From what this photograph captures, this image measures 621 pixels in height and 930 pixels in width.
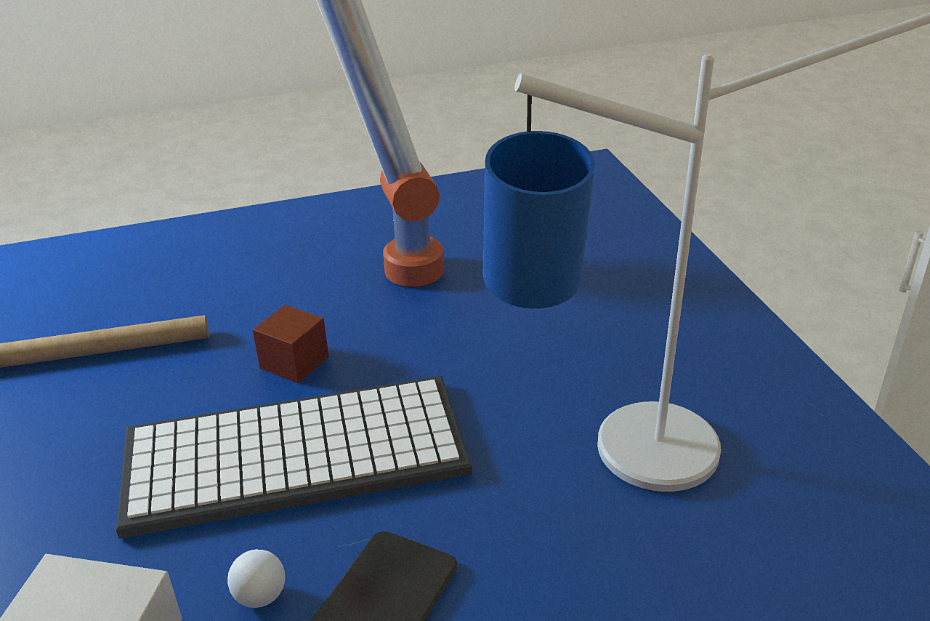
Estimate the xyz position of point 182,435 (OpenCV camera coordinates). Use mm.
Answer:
(-258, 114, 856)

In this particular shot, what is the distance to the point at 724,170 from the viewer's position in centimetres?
303.7

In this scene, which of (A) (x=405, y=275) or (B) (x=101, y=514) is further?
(A) (x=405, y=275)

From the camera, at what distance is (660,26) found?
4.022 metres

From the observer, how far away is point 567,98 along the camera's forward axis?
64.2 centimetres

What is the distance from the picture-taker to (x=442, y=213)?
4.009ft

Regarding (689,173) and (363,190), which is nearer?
(689,173)

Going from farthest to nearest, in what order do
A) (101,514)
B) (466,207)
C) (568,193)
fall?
(466,207) → (101,514) → (568,193)

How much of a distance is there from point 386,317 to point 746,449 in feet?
1.327

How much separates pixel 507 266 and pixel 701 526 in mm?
292

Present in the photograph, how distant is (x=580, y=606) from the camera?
71.4 cm

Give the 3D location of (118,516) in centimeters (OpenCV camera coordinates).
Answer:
(-28.9, 17.2, 78.3)

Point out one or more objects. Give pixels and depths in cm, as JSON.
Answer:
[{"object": "mug", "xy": [536, 222], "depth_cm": 62.3}, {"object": "cube", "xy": [290, 343], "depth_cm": 91.3}]

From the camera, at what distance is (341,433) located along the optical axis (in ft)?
2.805

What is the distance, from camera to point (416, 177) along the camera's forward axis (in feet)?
3.295

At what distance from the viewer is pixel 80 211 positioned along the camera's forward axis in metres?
2.908

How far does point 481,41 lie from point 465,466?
3.230 meters

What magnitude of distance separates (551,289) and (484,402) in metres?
0.269
